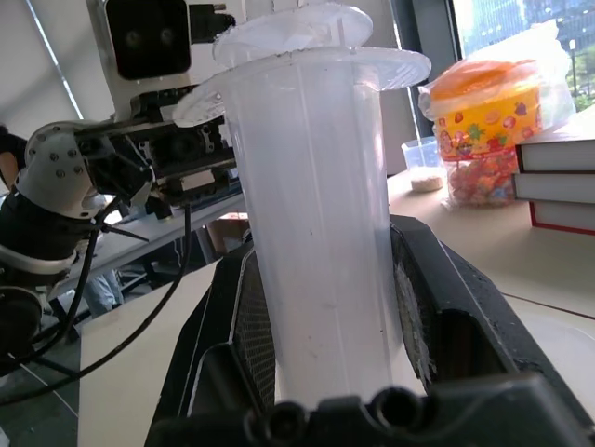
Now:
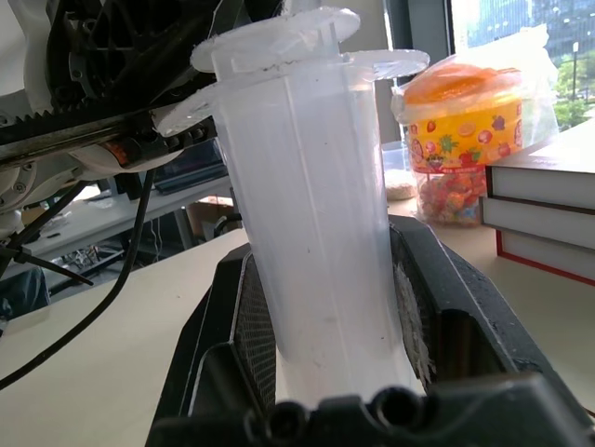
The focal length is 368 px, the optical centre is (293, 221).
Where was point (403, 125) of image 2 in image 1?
[431, 120]
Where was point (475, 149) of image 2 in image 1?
[501, 134]
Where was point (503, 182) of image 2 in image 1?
[533, 157]
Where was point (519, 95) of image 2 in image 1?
[537, 83]
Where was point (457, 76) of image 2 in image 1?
[480, 71]
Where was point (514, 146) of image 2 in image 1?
[536, 129]
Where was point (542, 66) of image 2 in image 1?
[556, 55]
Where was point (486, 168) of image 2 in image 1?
[516, 147]
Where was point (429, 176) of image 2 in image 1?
[459, 164]
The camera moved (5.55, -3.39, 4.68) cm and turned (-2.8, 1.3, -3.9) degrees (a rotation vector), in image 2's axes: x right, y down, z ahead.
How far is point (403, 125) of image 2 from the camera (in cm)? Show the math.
Same point in image 1: (431, 120)
Lens distortion: small
Without the rotation = (431, 120) rotated by (2.8, -1.3, 3.9) degrees = (431, 111)
Disparity in x = 431 − 403 = 28 px
Pixels from centre = 431 − 293 = 138 px
Depth = (focal length × move right − pixels from centre × move ahead) / disparity = (368 × 5.55 − 138 × 4.68) / 28 = (2042.4 − 645.84) / 28 = 1396.56 / 28 = 49.9 cm
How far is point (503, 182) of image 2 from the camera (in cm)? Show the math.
Same point in image 1: (533, 157)
Lens distortion: small
Without the rotation = (533, 157) rotated by (2.8, -1.3, 3.9) degrees = (528, 156)
Disparity in y = 156 − 182 = -26 px
Pixels from centre = 156 − 221 = -65 px
Depth = (focal length × move down − pixels from centre × move ahead) / disparity = (368 × (-3.39) − (-65) × 4.68) / (-26) = (-1247.52 − (-304.2)) / (-26) = -943.32 / (-26) = 36.3 cm
